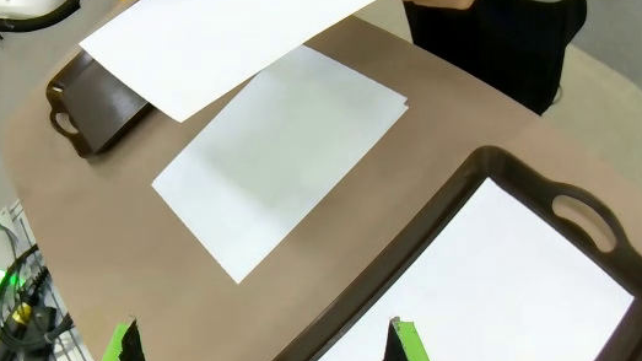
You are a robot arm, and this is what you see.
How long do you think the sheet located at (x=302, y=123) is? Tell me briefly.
It's about 299 mm long.
